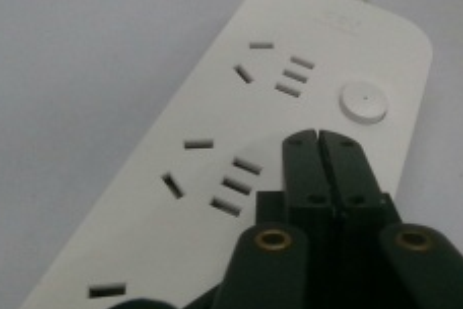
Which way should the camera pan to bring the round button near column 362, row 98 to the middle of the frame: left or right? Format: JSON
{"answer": "right"}
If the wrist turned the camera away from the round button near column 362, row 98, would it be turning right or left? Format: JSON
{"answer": "left"}
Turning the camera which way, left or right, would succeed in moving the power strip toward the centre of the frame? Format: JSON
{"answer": "right"}
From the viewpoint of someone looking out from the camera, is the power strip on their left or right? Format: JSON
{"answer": "right"}
